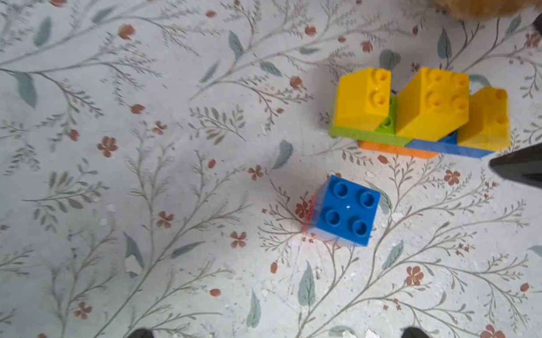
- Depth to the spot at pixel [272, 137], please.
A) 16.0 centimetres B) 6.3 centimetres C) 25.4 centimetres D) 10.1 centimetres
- C
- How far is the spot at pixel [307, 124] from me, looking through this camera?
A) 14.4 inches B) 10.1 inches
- B
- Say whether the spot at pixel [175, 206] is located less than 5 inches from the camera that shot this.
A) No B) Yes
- A
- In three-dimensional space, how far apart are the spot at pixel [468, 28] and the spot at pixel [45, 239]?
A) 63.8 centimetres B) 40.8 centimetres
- B
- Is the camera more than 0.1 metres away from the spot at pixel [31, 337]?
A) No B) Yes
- B
